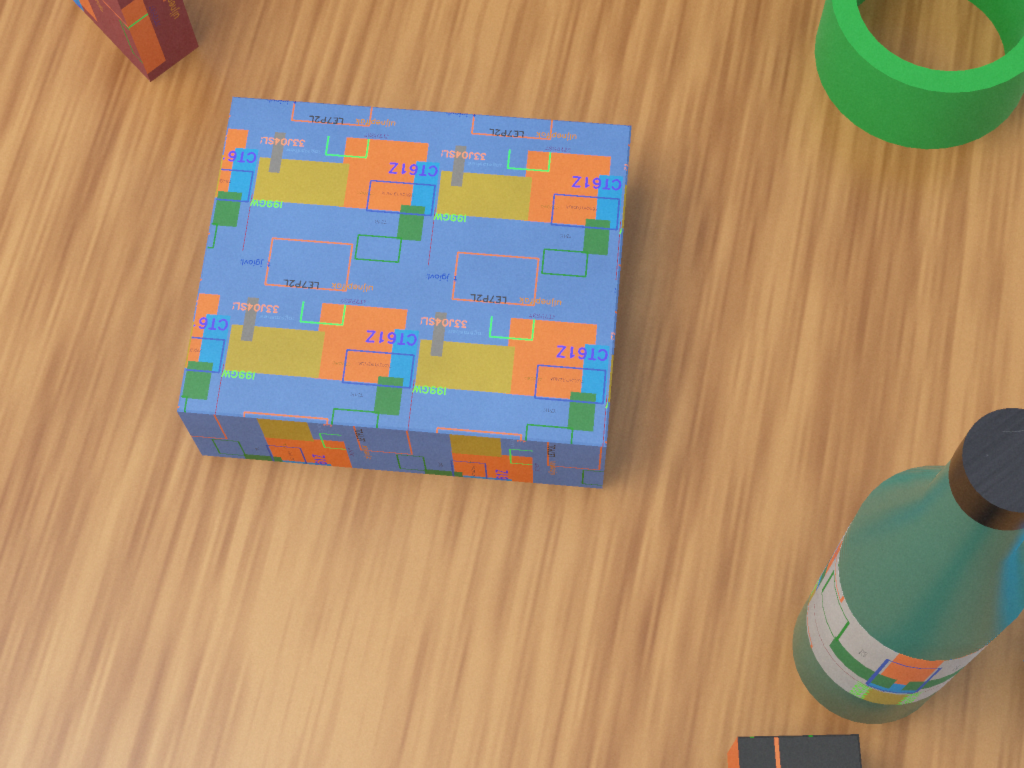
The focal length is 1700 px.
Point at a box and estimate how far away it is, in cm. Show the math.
Pixel: (410, 292)
Edges: (201, 274), (616, 307)
Apparent size = sqrt((616 - 201)^2 + (307 - 274)^2) = 416 px
Actual size ≈ 16.7 cm
Depth = focal length * actual size / apparent size = 1700 * 16.7 / 416 = 68.2 cm
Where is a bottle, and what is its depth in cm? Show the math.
Pixel: (919, 579)
Edges: (867, 497), (996, 636)
Apparent size = sqrt((996 - 867)^2 + (636 - 497)^2) = 190 px
Actual size ≈ 5.9 cm
Depth = focal length * actual size / apparent size = 1700 * 5.9 / 190 = 52.8 cm
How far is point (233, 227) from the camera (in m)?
0.690
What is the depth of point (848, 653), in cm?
59.4
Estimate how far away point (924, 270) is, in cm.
73.6
